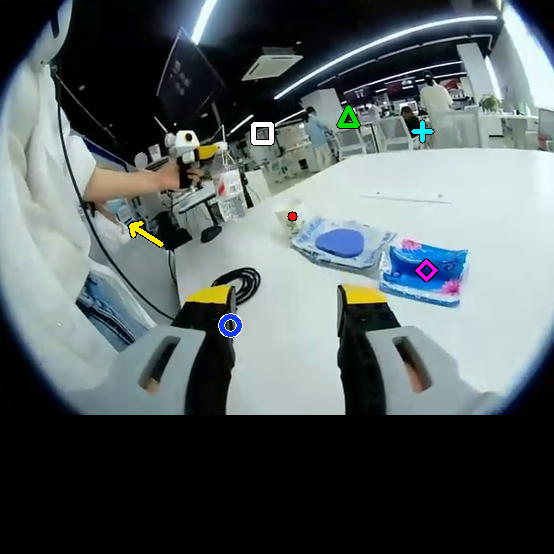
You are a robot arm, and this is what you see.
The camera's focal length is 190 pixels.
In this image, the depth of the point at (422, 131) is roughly seven feet.
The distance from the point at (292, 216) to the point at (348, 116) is ten feet.
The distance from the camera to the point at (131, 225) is eleven feet.
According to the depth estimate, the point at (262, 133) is seventeen feet from the camera.
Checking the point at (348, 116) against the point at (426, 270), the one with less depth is the point at (426, 270).
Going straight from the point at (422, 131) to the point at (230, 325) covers ten feet.
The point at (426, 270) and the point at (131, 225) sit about fifteen feet from each other.
